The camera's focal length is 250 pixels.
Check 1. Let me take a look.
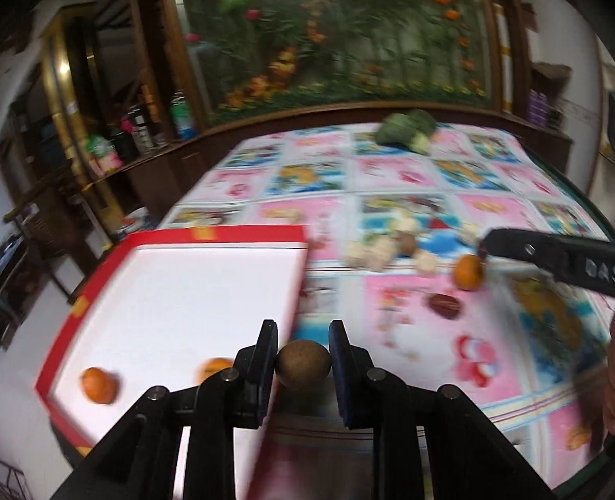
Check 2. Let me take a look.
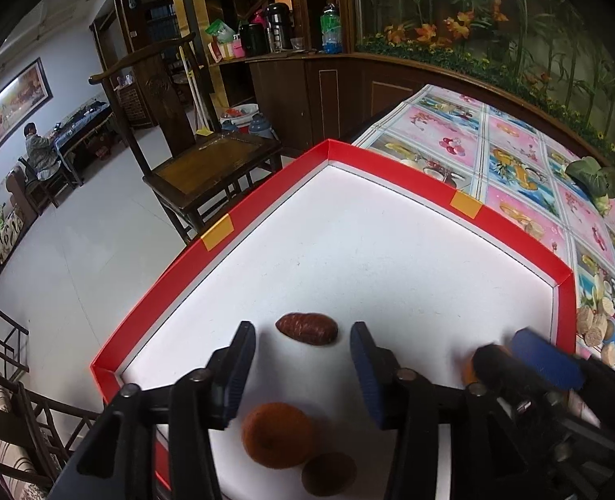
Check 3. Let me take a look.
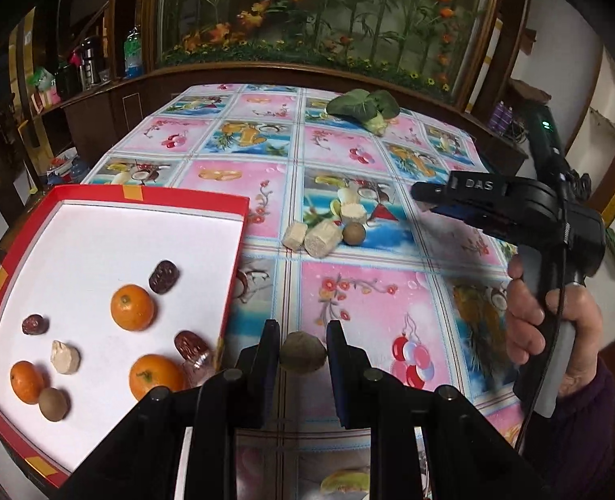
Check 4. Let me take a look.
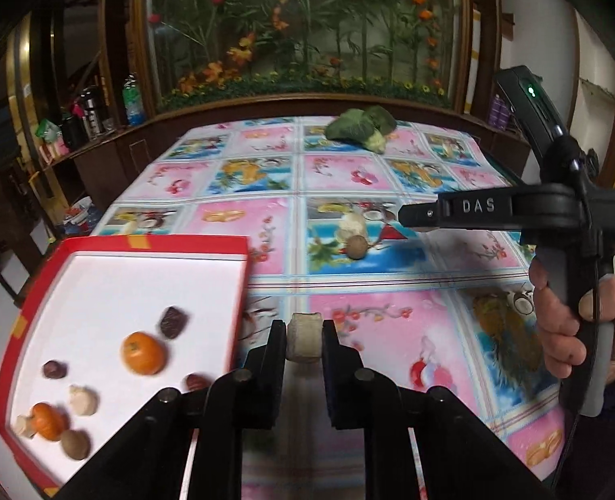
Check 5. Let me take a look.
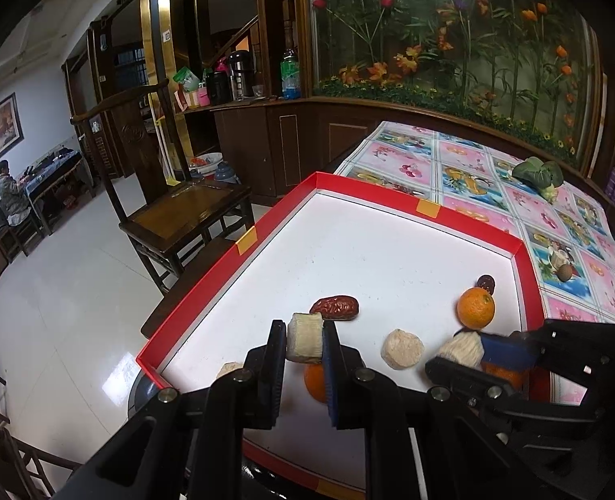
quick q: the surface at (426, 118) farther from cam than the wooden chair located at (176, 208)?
Yep.
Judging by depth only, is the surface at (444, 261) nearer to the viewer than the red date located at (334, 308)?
Nope.
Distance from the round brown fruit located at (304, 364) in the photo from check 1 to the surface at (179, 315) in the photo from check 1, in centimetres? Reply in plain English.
The direct distance between the surface at (179, 315) in the photo from check 1 and the round brown fruit located at (304, 364) in the photo from check 1 works out to 16.0 cm.
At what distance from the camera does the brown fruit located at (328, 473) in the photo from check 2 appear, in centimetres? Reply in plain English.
From the lens, the brown fruit located at (328, 473) in the photo from check 2 is about 7.5 cm away.
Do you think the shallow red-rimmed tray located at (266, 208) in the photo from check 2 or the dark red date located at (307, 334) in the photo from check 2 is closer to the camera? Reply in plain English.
Looking at the shallow red-rimmed tray located at (266, 208) in the photo from check 2 and the dark red date located at (307, 334) in the photo from check 2, what sits nearer the lens is the dark red date.
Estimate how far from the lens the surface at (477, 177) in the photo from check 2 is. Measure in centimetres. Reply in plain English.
The surface at (477, 177) in the photo from check 2 sits 23.9 cm from the camera.
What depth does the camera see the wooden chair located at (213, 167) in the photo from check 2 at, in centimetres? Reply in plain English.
The distance between the lens and the wooden chair located at (213, 167) in the photo from check 2 is 78.3 cm.
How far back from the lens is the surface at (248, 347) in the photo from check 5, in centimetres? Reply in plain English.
The surface at (248, 347) in the photo from check 5 is at a depth of 15.1 cm.
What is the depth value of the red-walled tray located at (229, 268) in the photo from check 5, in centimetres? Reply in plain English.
The camera is separated from the red-walled tray located at (229, 268) in the photo from check 5 by 18.4 cm.
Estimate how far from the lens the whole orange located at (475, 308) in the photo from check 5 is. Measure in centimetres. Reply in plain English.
The estimated depth of the whole orange located at (475, 308) in the photo from check 5 from the camera is 14.5 cm.
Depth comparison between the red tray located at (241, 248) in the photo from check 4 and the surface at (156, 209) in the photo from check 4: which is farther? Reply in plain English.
Of the red tray located at (241, 248) in the photo from check 4 and the surface at (156, 209) in the photo from check 4, the one sitting further away is the surface at (156, 209) in the photo from check 4.
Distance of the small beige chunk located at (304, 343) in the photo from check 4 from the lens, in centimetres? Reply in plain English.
Seen from the camera, the small beige chunk located at (304, 343) in the photo from check 4 lies at a depth of 10.9 cm.
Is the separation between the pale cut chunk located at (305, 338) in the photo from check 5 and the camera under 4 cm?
Nope.
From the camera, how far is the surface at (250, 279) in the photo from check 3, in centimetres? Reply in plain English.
Looking through the camera, the surface at (250, 279) in the photo from check 3 is about 19.2 cm away.
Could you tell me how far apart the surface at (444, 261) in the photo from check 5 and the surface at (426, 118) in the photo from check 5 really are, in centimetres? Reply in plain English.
distance from the surface at (444, 261) in the photo from check 5 to the surface at (426, 118) in the photo from check 5 is roughly 119.6 cm
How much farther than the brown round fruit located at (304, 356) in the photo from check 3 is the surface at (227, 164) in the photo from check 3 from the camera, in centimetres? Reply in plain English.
The range offset of the surface at (227, 164) in the photo from check 3 beyond the brown round fruit located at (304, 356) in the photo from check 3 is 17.9 cm.
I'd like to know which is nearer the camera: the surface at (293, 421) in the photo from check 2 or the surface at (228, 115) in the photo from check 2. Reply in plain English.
The surface at (293, 421) in the photo from check 2 and the surface at (228, 115) in the photo from check 2 differ in depth, and the closer of them is the surface at (293, 421) in the photo from check 2.
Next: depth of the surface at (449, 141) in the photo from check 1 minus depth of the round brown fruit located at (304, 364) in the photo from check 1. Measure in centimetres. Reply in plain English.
Along the depth axis, the surface at (449, 141) in the photo from check 1 lies beyond the round brown fruit located at (304, 364) in the photo from check 1 by 37.2 cm.
